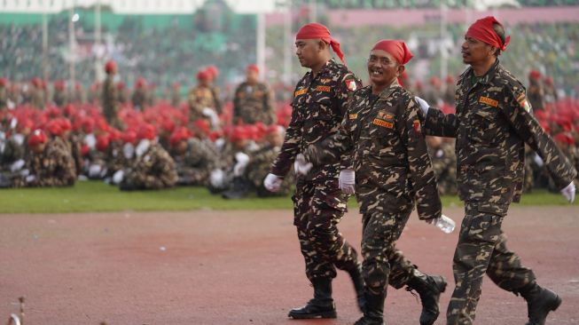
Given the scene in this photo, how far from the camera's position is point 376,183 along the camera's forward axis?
12945 mm

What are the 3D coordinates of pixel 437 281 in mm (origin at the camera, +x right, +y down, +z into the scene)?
(964, 776, 13641)

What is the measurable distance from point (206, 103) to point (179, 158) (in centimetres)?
491

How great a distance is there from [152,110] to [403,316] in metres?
40.8

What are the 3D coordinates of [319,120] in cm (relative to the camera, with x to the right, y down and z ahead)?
(21, -29, 1437)

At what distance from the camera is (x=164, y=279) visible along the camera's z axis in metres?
17.7

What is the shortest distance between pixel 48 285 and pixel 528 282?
17.5 ft

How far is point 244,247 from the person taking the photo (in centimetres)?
2162

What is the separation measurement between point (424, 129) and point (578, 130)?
20462 mm

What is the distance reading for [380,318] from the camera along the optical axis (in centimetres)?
1323

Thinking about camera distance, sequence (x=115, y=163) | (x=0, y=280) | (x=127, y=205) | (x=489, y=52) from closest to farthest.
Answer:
(x=489, y=52)
(x=0, y=280)
(x=127, y=205)
(x=115, y=163)

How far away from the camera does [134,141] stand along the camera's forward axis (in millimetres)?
34719

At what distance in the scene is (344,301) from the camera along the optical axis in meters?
15.8

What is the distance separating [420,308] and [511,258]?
7.78 feet

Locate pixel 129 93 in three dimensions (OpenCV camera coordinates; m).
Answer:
(-5.62, -2.42, 73.75)

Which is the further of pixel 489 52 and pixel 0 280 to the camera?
pixel 0 280

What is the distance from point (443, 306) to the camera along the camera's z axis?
15.3 meters

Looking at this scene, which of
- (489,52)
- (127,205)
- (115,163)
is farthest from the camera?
(115,163)

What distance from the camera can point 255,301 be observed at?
15.7 meters

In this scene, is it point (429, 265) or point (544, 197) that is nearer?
point (429, 265)

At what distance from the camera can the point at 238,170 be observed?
31.6 metres

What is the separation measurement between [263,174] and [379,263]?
1815cm

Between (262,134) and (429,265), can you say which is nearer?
(429,265)
